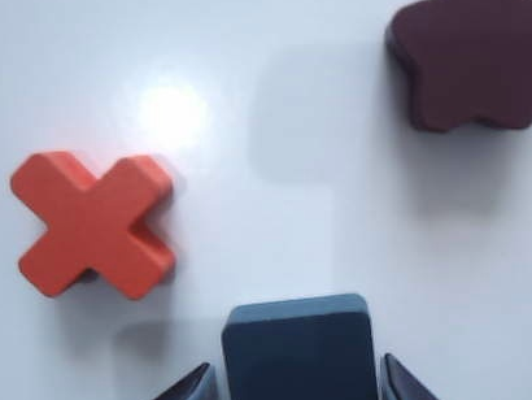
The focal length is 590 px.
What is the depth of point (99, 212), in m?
0.113
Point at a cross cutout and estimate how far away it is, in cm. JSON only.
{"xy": [97, 233], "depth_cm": 11.4}
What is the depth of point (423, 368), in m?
0.133
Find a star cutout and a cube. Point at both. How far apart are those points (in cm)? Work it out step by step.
Star cutout: pixel (472, 46), depth ≈ 10.6 cm
Cube: pixel (300, 356), depth ≈ 11.7 cm
Difference across the image ≈ 6.5 cm
Depth difference = 11.7 - 10.6 = 1.1 cm
Total distance = sqrt(difference across the image^2 + depth difference^2) = sqrt(6.5^2 + 1.1^2) = 6.6 cm
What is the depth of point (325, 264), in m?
0.127
